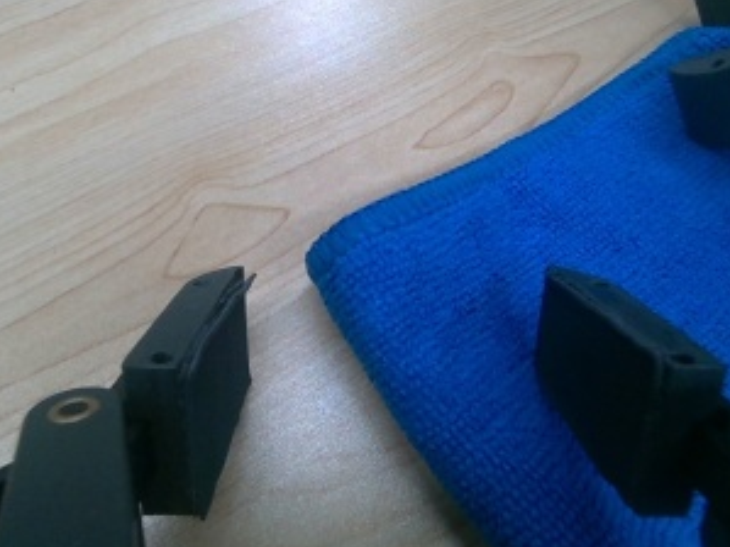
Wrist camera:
point-to-point distance the towel located at (577, 203)–pixel (367, 255) (centimetres): 5.0
the towel located at (577, 203) z-depth (centimetres): 11.5
camera-nearest of pixel (570, 130) and pixel (208, 401): pixel (208, 401)
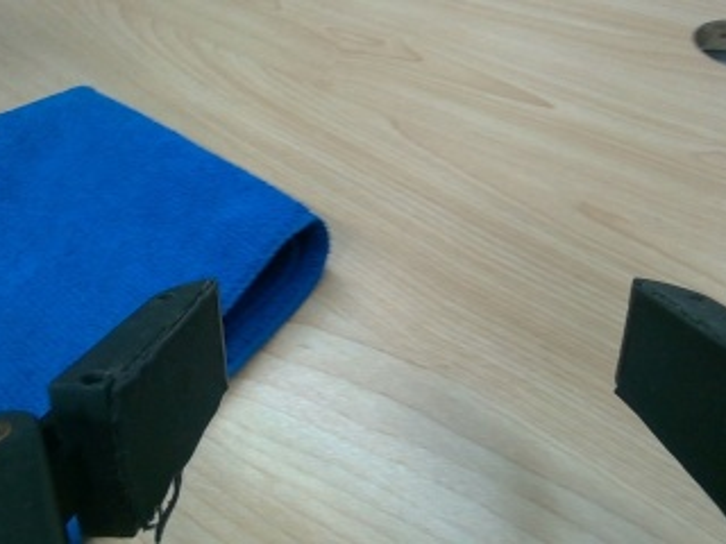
point-to-point distance the cloth located at (57, 248)–pixel (554, 134) (centimetres): 20.3
pixel (302, 282) z-depth (centimetres): 17.1
camera-nearest of pixel (411, 153) and the cloth located at (57, 248): cloth located at (57, 248)
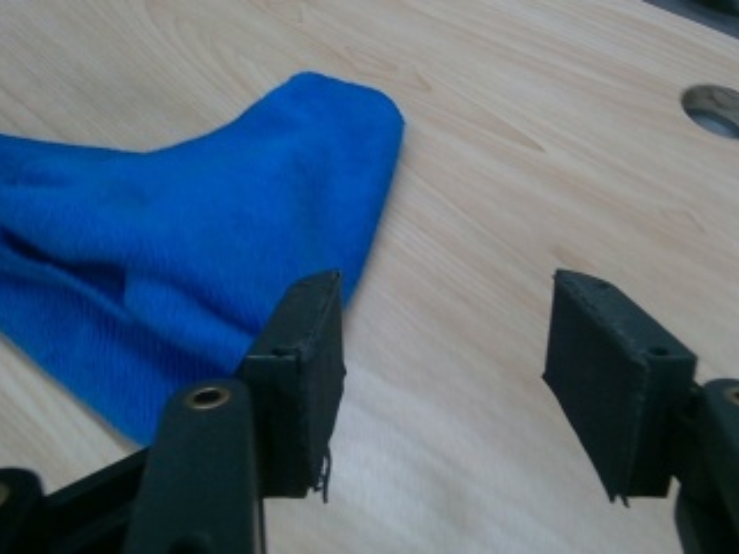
point-to-point distance pixel (21, 84)–pixel (580, 421) (centimetres): 31.1
pixel (21, 84) z-depth (centimetres): 27.1
camera-nearest of pixel (289, 465) and pixel (659, 208): pixel (289, 465)
